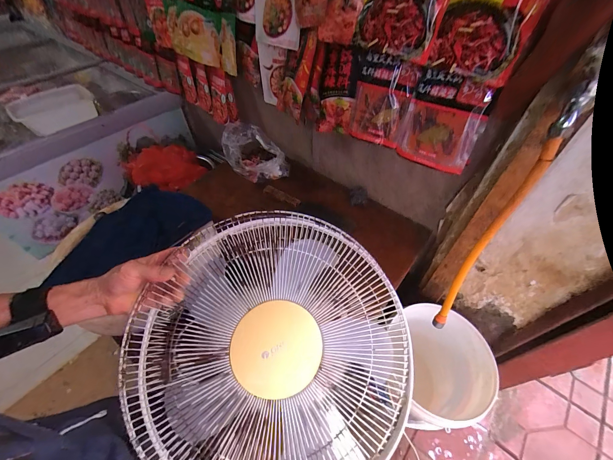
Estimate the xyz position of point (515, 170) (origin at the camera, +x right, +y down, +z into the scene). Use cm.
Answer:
(37.6, -10.6, 47.6)

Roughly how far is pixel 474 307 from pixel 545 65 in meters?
0.636

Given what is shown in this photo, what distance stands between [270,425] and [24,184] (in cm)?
138.5

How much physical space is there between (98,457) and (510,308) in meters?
0.902

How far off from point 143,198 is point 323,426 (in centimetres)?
79.0

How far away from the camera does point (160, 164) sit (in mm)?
1125

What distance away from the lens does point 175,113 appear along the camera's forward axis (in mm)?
1400

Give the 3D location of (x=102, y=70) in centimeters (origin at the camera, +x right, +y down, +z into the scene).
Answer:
(-120.7, -94.4, 156.4)

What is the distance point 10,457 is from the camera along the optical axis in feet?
0.741

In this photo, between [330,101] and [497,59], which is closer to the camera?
[497,59]

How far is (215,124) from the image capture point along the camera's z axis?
132.7 cm

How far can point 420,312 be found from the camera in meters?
0.829

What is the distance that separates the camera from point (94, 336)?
1.390 meters

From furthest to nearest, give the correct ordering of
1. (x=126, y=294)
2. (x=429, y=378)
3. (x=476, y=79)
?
(x=429, y=378) > (x=476, y=79) > (x=126, y=294)

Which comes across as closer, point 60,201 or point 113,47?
point 60,201

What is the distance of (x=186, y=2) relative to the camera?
938 millimetres

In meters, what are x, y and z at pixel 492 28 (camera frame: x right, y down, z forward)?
(0.296, -0.321, 0.421)

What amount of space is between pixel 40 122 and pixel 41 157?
1.165 ft

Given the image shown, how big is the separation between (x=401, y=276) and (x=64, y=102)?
1664 mm

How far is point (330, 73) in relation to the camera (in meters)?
0.694

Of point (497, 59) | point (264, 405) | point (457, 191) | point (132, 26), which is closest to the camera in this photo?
point (264, 405)

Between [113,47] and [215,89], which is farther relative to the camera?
[113,47]

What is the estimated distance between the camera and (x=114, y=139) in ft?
4.082
